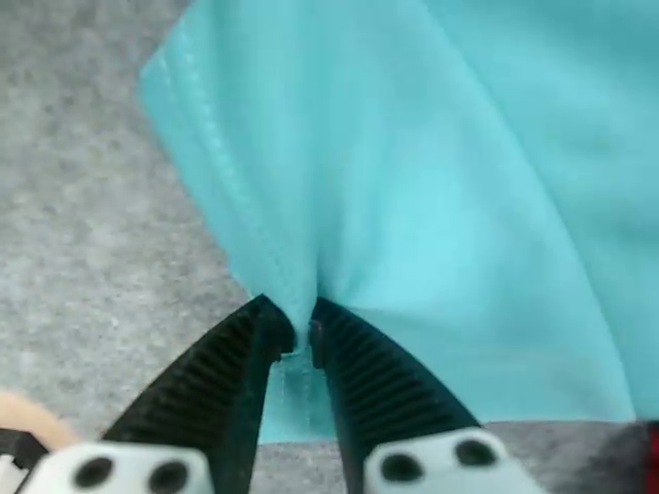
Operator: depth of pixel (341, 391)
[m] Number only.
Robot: 0.096
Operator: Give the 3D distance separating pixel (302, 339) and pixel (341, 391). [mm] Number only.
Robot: 37
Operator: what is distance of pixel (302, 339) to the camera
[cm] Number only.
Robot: 13.1
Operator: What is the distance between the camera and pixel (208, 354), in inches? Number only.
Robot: 4.0
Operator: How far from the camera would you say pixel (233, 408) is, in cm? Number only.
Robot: 8.9
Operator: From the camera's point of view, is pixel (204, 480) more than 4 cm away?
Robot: Yep.
